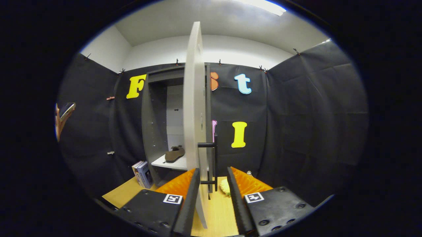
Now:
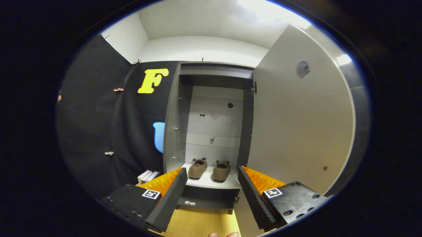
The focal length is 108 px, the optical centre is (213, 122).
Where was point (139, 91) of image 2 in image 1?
[127, 96]
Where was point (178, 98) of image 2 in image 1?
[151, 100]
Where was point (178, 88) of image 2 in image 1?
[149, 93]
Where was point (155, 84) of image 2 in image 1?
[139, 89]
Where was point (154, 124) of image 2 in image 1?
hidden
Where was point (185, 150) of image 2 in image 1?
[167, 140]
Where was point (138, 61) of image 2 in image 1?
[123, 70]
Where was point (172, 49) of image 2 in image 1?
[151, 55]
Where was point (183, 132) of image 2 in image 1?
[161, 125]
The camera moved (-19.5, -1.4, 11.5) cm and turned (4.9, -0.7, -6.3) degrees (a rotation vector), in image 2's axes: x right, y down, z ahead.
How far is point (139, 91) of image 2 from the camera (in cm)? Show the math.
In image 1: (127, 96)
Lens distortion: too large to triangulate
Estimated depth ~ 78.6 cm
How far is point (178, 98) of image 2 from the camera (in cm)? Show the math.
In image 1: (151, 100)
Lens distortion: too large to triangulate
Estimated depth ~ 48.5 cm
